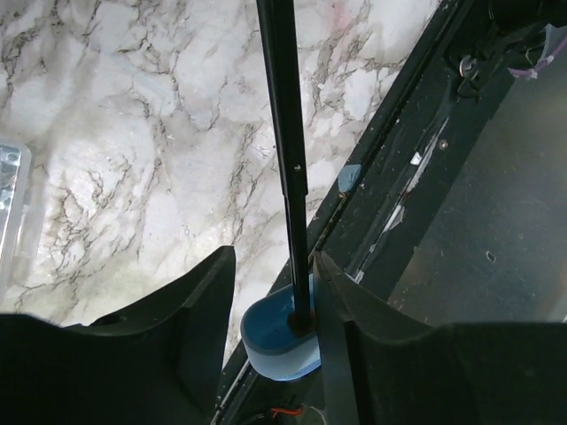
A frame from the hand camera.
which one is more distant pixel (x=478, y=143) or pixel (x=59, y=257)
pixel (x=478, y=143)

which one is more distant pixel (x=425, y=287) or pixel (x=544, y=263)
pixel (x=544, y=263)

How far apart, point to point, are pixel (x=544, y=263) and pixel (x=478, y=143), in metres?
0.258

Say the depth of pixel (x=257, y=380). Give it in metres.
0.408

